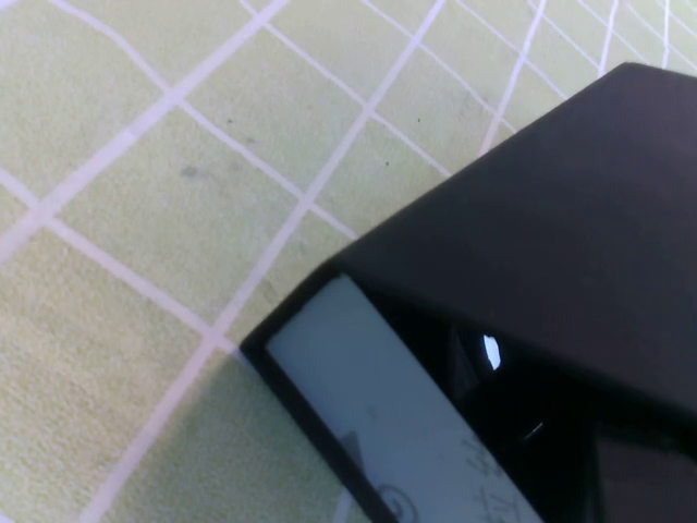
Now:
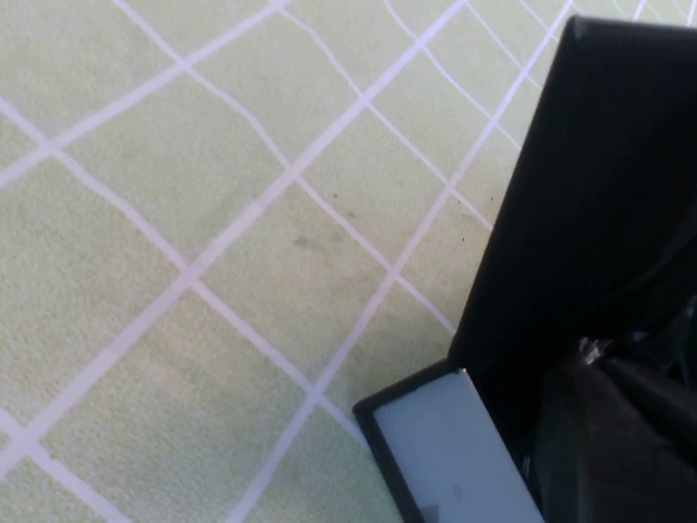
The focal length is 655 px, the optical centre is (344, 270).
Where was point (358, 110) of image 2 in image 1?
[254, 30]
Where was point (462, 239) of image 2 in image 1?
[386, 163]
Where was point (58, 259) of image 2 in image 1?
out of view
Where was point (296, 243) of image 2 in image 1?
[182, 173]
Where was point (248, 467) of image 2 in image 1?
[129, 424]
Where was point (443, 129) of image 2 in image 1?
[357, 49]
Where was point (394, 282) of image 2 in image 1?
[308, 211]
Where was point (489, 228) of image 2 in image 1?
[417, 151]
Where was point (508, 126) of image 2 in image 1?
[432, 46]
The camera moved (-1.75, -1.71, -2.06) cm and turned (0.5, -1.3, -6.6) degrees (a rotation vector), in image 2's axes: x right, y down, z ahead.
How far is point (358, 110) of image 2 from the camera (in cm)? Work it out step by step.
Match in image 1: (254, 30)
Lens distortion: small
Corrected for the turn = (254, 30) rotated by (-0.5, 1.3, 6.6) degrees = (297, 29)
Disparity in y = 29 - 110 = -81 px
Pixels from centre = 29 - 270 = -241 px
Depth = (focal length * move down - pixels from centre * move ahead) / disparity = (655 * (-1.71) - (-241) * (-2.06)) / (-81) = (-1120.05 - 496.46) / (-81) = -1616.51 / (-81) = 20.0 cm
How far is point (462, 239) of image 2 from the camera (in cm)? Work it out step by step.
Match in image 1: (386, 163)
Lens distortion: small
Corrected for the turn = (386, 163) rotated by (-0.5, 1.3, 6.6) degrees = (413, 175)
Disparity in y = 175 - 239 = -64 px
Pixels from centre = 175 - 270 = -95 px
Depth = (focal length * move down - pixels from centre * move ahead) / disparity = (655 * (-1.71) - (-95) * (-2.06)) / (-64) = (-1120.05 - 195.7) / (-64) = -1315.75 / (-64) = 20.6 cm
